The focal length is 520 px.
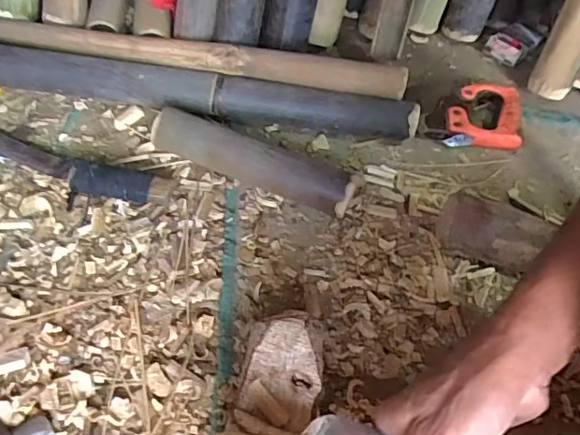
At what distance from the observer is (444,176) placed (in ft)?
2.38

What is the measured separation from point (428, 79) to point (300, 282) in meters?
0.44

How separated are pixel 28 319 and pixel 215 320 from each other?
0.19 metres

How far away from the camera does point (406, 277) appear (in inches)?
24.51

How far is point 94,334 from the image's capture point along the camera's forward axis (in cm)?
52.7

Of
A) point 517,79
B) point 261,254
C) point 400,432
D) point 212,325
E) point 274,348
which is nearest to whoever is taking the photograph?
point 400,432

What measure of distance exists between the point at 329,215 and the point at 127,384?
31.0cm

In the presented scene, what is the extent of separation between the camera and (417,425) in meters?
0.31

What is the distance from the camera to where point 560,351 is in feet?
1.05

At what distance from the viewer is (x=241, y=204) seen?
0.66 meters

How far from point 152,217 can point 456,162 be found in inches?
16.68

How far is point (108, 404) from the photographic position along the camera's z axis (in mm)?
490

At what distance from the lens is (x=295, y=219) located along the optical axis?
2.169 feet

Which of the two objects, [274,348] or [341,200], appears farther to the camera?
[341,200]

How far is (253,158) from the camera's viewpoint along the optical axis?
2.104 feet

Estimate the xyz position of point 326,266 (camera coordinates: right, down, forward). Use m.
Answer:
(0.043, 0.058, 0.623)

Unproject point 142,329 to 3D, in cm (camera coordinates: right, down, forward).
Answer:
(-15.5, 11.8, 53.9)

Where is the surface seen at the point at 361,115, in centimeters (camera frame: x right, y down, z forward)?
(9.6, -13.7, 71.7)

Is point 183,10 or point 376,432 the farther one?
point 183,10

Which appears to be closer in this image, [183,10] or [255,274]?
[255,274]

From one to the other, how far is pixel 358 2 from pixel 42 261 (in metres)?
0.63

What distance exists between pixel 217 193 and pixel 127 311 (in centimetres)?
19.4

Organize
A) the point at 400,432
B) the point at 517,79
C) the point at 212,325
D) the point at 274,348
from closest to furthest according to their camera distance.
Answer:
the point at 400,432, the point at 274,348, the point at 212,325, the point at 517,79
